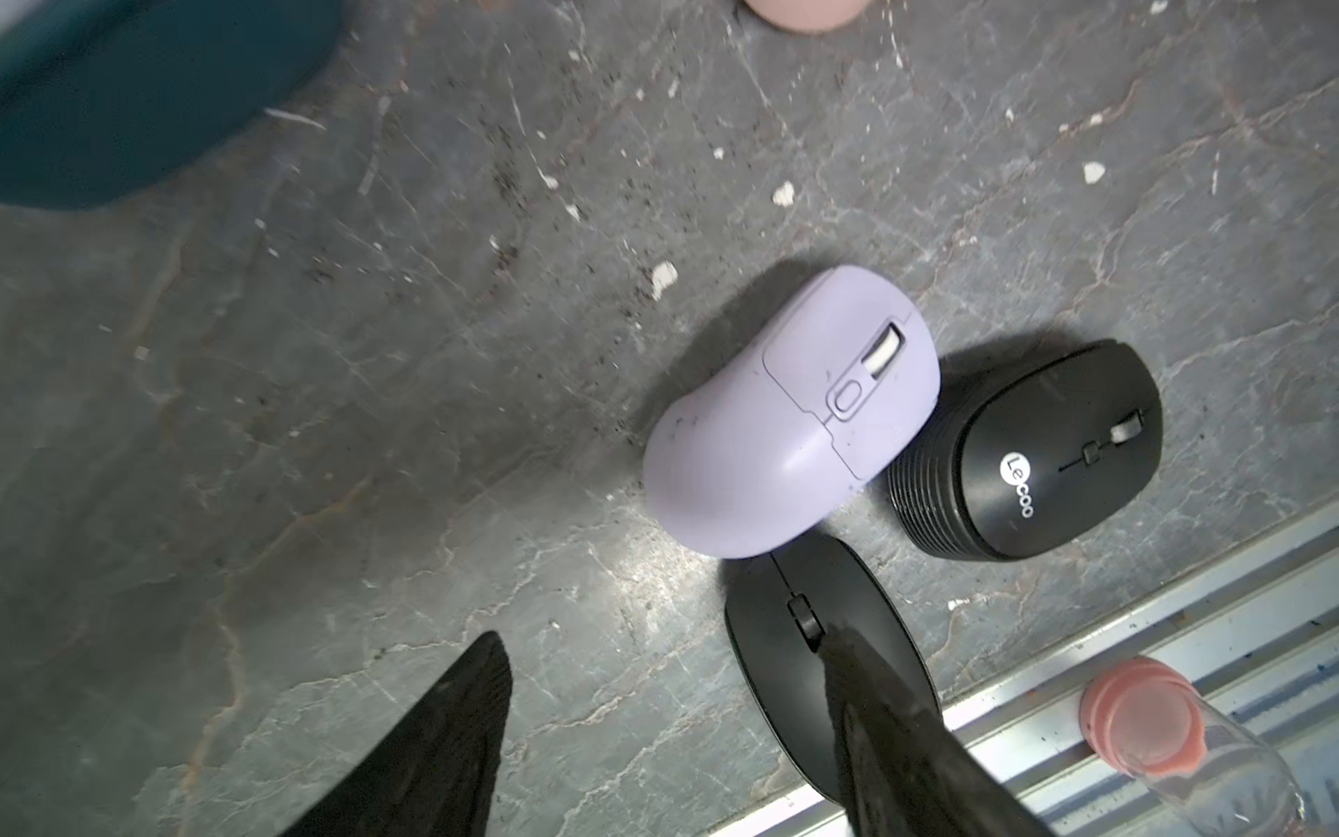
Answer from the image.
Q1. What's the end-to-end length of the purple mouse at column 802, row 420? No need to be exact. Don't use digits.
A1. eleven centimetres

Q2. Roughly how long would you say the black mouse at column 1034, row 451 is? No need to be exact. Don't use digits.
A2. nine centimetres

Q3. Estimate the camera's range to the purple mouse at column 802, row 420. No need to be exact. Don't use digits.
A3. fourteen centimetres

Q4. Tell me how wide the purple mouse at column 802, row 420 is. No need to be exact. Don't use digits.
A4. five centimetres

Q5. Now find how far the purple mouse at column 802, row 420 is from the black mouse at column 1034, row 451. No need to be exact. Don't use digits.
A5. eight centimetres

